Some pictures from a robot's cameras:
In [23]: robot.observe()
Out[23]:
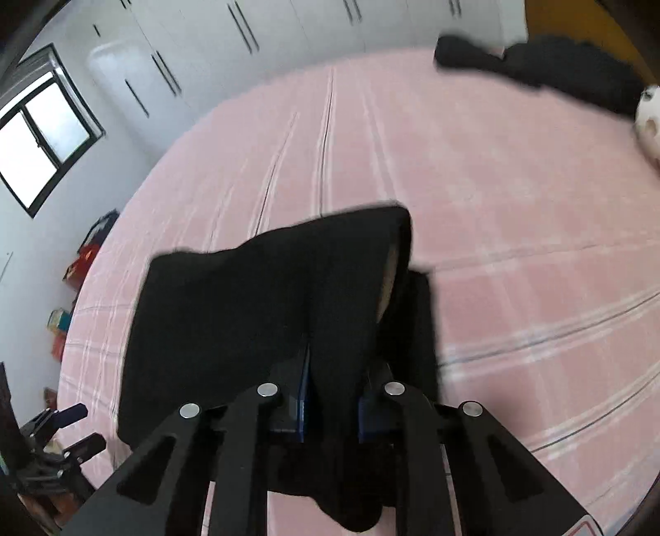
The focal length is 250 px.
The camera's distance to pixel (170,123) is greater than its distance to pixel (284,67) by 0.31 metres.
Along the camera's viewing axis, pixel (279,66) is 1.55 metres out.
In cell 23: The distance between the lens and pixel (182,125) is 1.92 metres.
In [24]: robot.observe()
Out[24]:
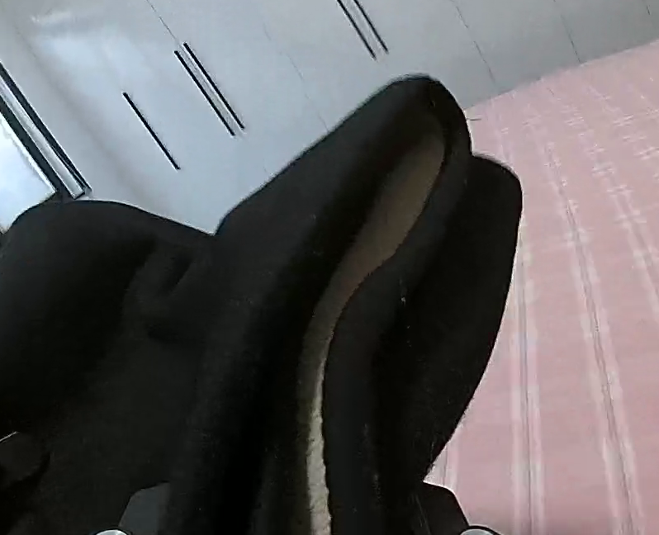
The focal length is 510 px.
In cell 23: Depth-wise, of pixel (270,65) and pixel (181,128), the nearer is pixel (270,65).
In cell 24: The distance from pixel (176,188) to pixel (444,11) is 1.82 metres.
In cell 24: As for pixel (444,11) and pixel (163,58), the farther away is pixel (163,58).
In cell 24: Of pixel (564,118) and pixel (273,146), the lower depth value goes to pixel (564,118).
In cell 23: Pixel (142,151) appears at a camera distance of 2.05 metres.
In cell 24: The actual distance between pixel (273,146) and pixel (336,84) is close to 0.49 metres.
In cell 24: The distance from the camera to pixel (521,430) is 0.46 metres.
